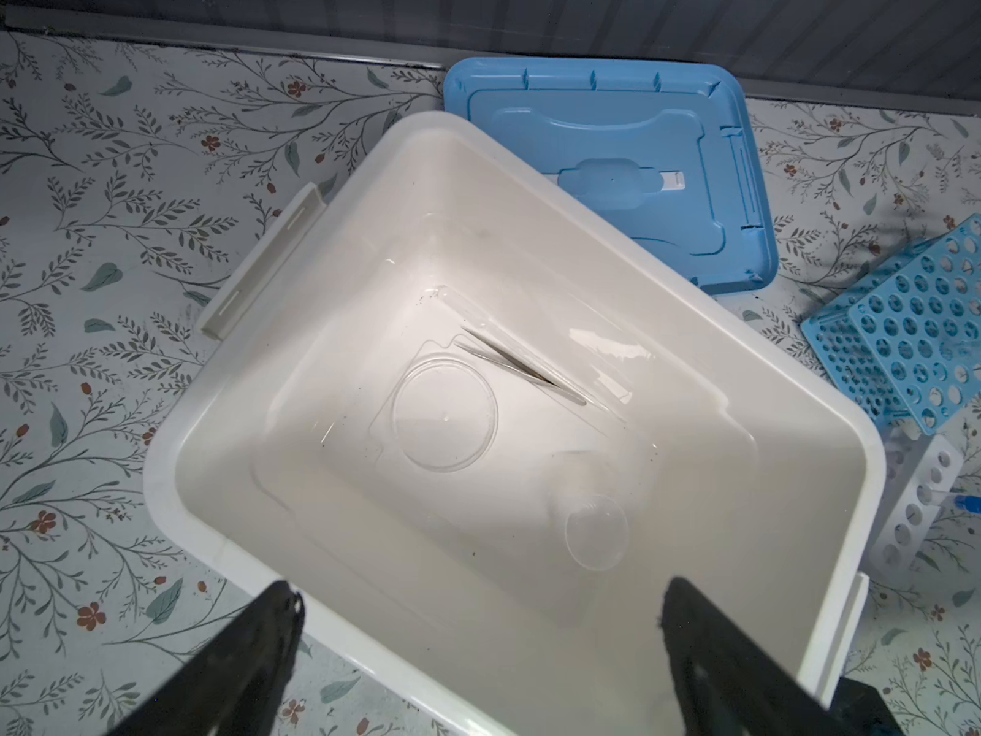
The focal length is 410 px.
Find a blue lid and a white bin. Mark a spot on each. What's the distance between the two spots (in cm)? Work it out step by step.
Blue lid: at (638, 134), depth ≈ 44.2 cm
White bin: at (483, 519), depth ≈ 36.0 cm
Offset in the image plane ≈ 39.5 cm
Depth offset = 44.2 − 36.0 = 8.2 cm
Total distance = √(offset in the image plane² + depth offset²) = √(39.5² + 8.2²) = 40.3 cm
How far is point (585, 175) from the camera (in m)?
0.424
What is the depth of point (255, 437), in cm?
24.3
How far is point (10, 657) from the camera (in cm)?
29.7
